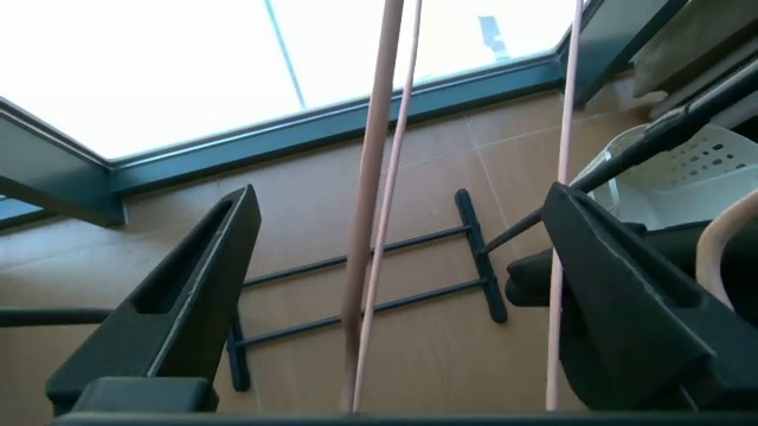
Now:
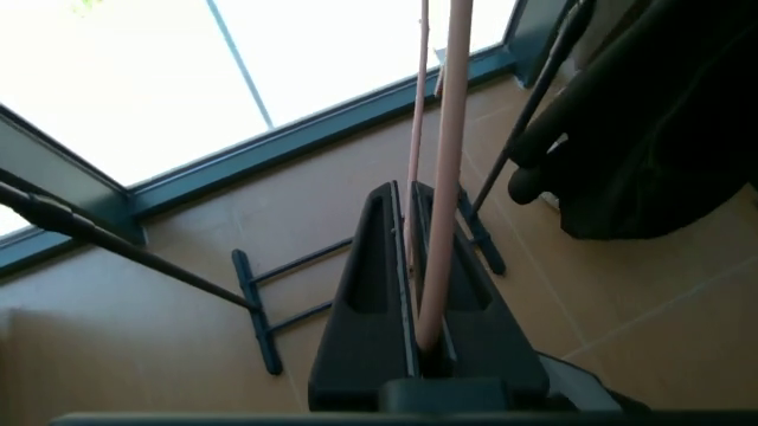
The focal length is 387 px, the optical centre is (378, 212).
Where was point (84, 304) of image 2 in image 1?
[55, 279]
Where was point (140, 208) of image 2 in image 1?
[122, 185]
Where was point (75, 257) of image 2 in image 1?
[47, 225]
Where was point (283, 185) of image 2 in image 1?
[281, 181]
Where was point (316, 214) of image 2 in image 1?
[312, 221]
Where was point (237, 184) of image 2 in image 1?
[232, 171]
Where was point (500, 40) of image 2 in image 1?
[551, 49]
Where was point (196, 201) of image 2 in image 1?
[185, 184]
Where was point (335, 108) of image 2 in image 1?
[352, 100]
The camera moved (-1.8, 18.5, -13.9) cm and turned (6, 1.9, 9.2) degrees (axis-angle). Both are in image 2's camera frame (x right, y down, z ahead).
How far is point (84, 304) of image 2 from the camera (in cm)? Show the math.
In image 1: (55, 279)
Lens distortion: small
Corrected for the turn = (55, 279) rotated by (-6, -1.9, -9.2) degrees = (41, 380)
Shift in y = 380 - 304 = 76 px
Pixels from centre = 380 - 212 = 168 px
Depth = (focal length · move down - pixels from centre · move ahead) / shift = (387 · 18.5 - 168 · (-13.9)) / 76 = (7159.5 - (-2335.2)) / 76 = 9494.7 / 76 = 124.9 cm
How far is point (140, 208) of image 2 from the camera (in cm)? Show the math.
In image 1: (122, 185)
Lens distortion: small
Corrected for the turn = (122, 185) rotated by (-6, -1.9, -9.2) degrees = (104, 269)
Shift in y = 269 - 208 = 61 px
Pixels from centre = 269 - 212 = 57 px
Depth = (focal length · move down - pixels from centre · move ahead) / shift = (387 · 18.5 - 57 · (-13.9)) / 61 = (7159.5 - (-792.3)) / 61 = 7951.8 / 61 = 130.4 cm
